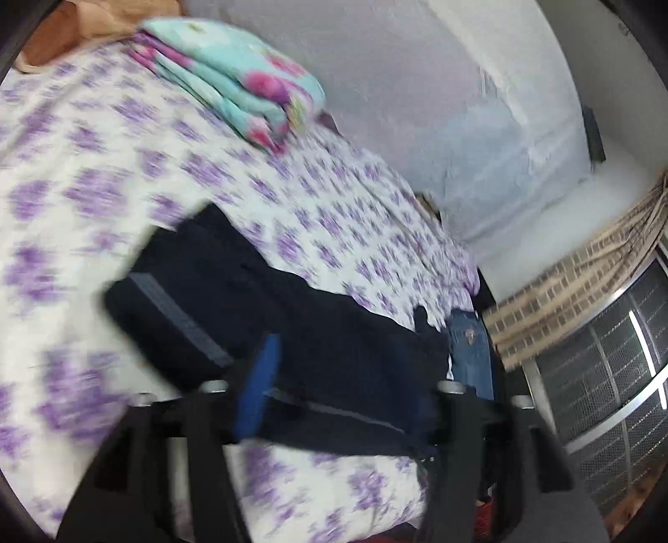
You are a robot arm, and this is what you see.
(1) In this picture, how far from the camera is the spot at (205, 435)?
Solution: 2.1 inches.
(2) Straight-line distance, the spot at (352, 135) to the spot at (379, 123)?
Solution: 4.0 inches.
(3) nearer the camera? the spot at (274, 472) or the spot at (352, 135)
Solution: The spot at (274, 472).
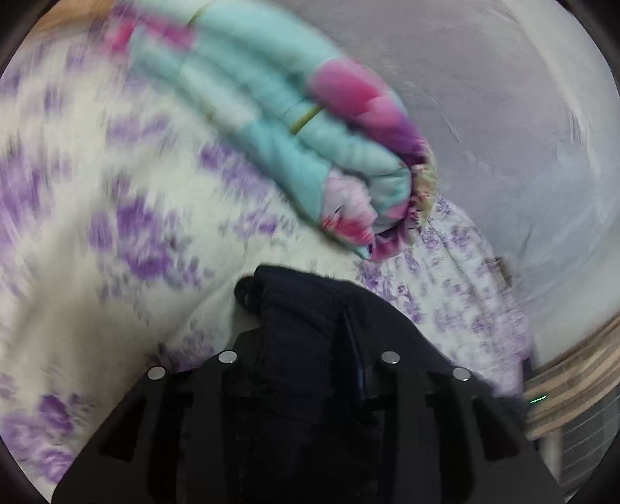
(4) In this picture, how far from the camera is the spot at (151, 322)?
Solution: 3.0 inches.
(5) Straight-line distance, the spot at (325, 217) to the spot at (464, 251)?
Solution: 19.1 inches.
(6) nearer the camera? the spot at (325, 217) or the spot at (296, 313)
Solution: The spot at (296, 313).
